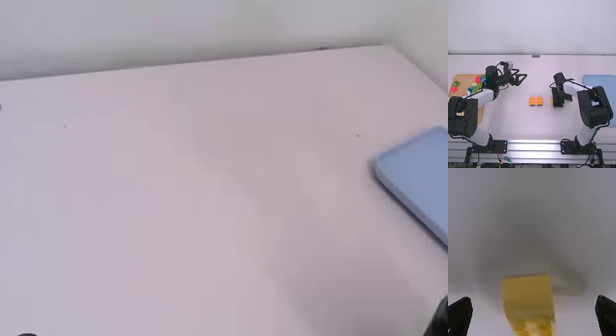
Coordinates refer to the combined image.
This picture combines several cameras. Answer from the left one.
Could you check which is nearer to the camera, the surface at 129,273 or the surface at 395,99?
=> surface at 129,273
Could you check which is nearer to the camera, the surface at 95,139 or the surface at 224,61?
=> surface at 95,139
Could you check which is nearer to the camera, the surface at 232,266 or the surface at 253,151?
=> surface at 232,266
